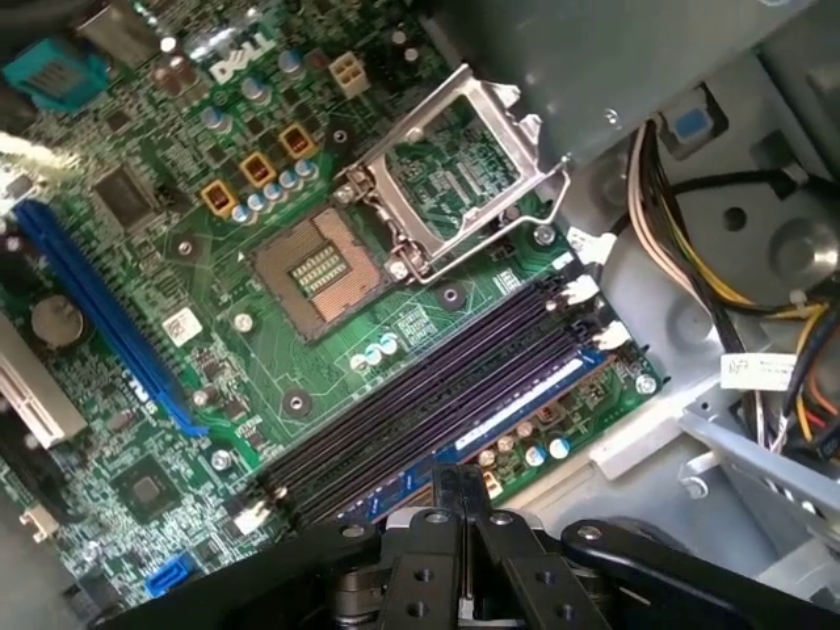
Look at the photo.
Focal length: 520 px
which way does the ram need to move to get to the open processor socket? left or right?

left

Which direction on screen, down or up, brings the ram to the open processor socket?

up

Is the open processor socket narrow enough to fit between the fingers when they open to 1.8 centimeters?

nope

